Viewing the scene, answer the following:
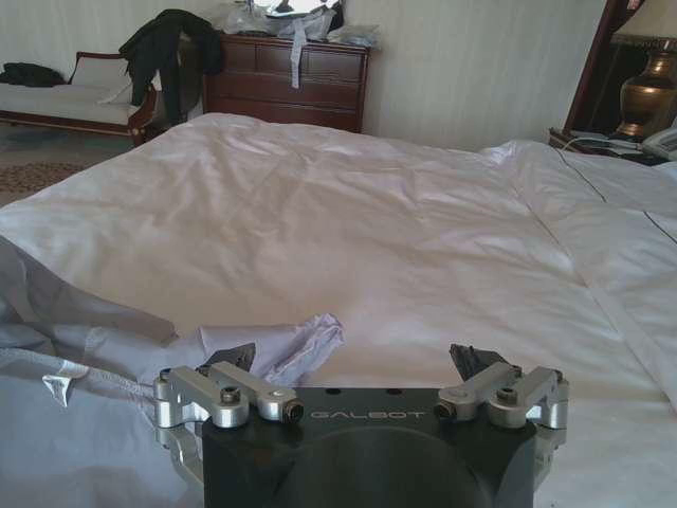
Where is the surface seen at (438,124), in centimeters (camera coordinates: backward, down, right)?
(-335.8, -107.8, 85.4)

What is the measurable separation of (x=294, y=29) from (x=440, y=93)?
49.11 inches

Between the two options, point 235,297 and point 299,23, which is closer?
point 235,297

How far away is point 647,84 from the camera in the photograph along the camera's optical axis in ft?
6.22

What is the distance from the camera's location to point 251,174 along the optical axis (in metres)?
1.01

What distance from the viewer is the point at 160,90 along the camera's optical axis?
2.68m

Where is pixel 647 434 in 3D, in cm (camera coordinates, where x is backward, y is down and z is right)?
(-40.5, 17.5, 31.0)

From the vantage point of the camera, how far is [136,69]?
2.65m

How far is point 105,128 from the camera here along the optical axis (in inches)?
113.07

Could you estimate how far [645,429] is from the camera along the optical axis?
411 mm

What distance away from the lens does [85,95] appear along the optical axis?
10.005 feet

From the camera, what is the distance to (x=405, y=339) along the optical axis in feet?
1.70

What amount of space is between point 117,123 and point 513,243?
2911 mm

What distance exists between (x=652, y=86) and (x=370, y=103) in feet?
6.28

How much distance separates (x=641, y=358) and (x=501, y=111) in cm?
318.2

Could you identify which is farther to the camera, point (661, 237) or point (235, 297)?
point (661, 237)

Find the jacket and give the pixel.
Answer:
(302, 343)

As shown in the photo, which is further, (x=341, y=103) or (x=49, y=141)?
(x=49, y=141)
